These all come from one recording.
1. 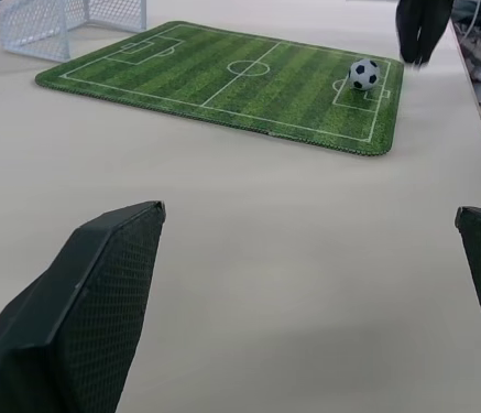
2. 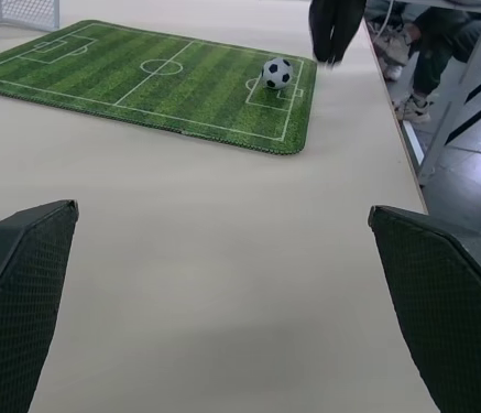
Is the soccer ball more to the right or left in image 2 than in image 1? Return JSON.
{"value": "left"}

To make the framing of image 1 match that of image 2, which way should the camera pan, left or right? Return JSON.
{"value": "right"}

